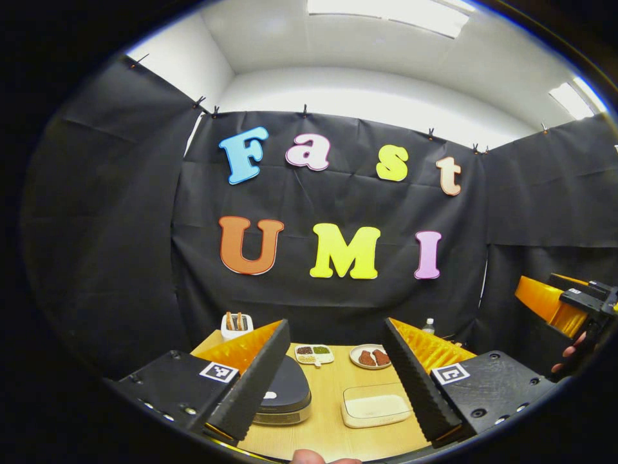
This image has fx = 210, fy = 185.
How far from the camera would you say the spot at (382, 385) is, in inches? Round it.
It's roughly 19 in from the lens.

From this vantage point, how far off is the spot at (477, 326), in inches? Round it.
Somewhere near 29 in.

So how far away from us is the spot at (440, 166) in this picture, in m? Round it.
Estimated at 0.92 m.

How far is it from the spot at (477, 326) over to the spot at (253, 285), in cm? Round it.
They're about 124 cm apart.

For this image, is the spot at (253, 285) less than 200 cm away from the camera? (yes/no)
yes

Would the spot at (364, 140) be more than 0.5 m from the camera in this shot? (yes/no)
yes

